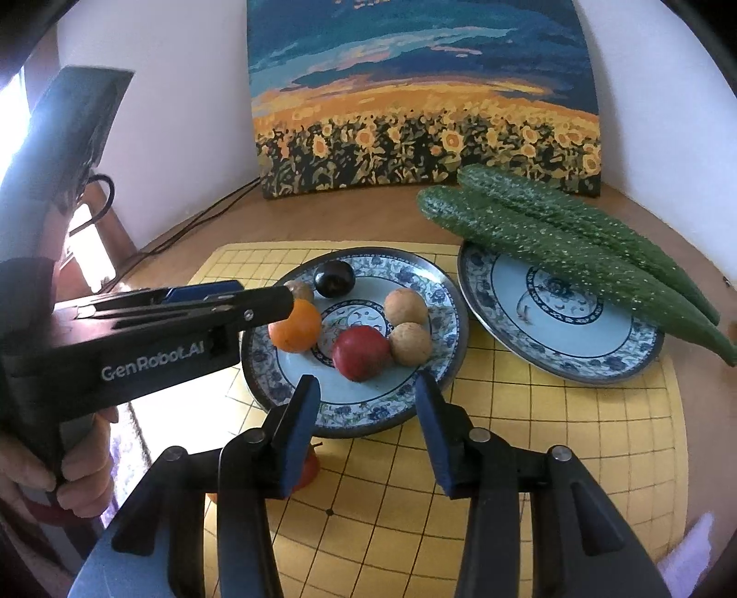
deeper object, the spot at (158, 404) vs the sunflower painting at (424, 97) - The sunflower painting at (424, 97)
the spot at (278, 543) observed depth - 0.104 meters
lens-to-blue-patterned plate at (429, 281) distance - 0.198 meters
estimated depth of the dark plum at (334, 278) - 0.193 meters
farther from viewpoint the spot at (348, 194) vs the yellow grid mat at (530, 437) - The spot at (348, 194)
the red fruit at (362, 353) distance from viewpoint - 0.143 meters
